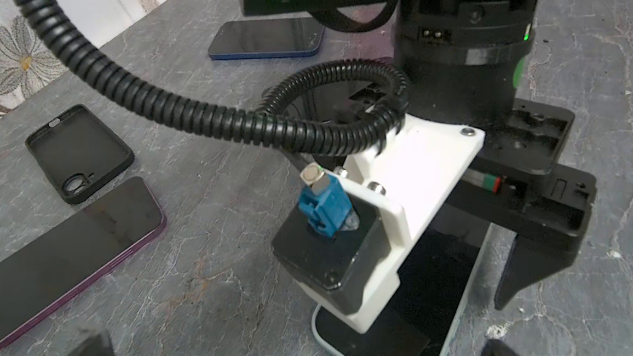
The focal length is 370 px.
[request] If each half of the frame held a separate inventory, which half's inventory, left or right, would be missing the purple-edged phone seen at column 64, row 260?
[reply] right
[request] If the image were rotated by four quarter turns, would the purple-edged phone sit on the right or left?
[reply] left
